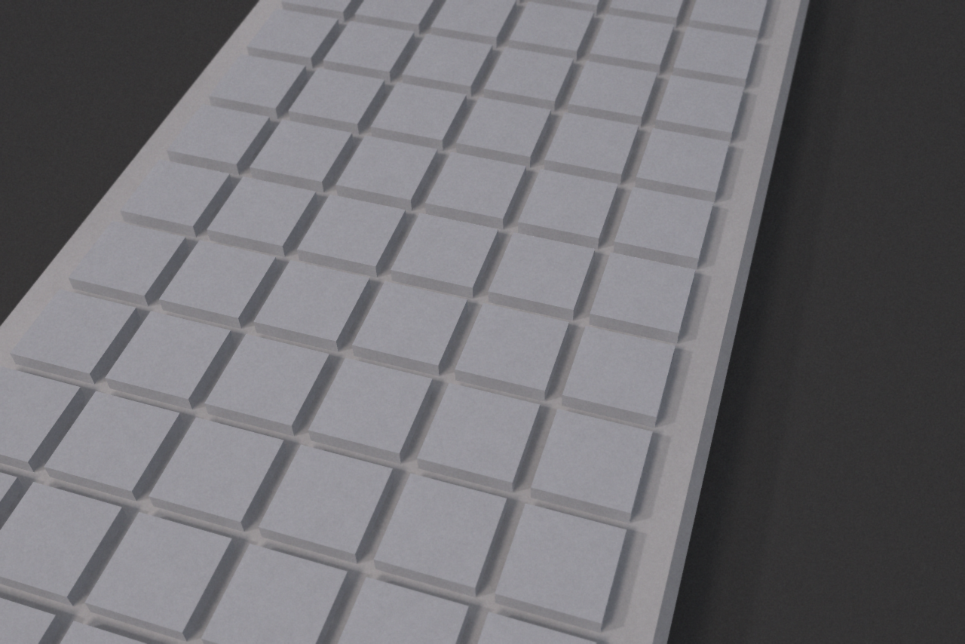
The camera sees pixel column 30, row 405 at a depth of 19 cm.
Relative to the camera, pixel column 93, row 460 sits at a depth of 18 cm.
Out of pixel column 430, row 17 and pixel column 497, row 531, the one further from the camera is pixel column 430, row 17.
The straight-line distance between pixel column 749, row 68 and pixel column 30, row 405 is 17 cm.
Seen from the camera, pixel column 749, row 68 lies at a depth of 25 cm.
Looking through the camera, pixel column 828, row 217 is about 24 cm away.
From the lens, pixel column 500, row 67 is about 24 cm away.
